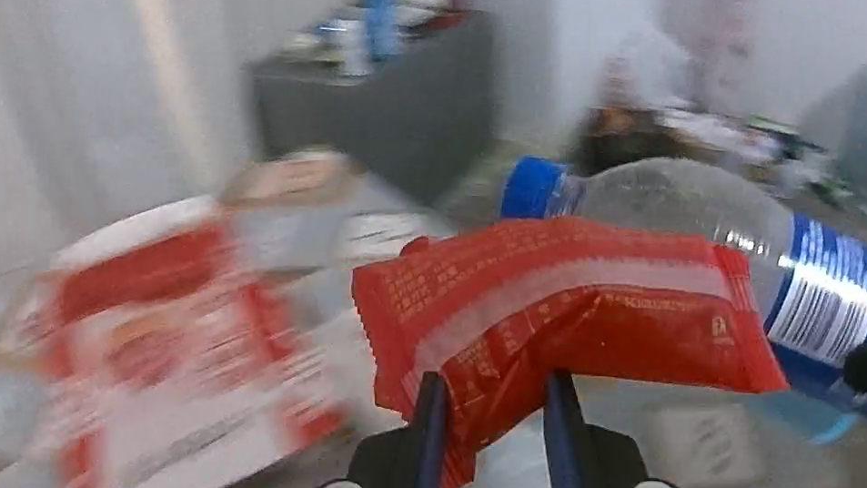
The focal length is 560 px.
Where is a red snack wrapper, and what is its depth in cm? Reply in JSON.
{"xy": [509, 303], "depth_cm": 12.2}
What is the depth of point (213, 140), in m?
1.058
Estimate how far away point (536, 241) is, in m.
0.131
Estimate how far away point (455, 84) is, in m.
1.239
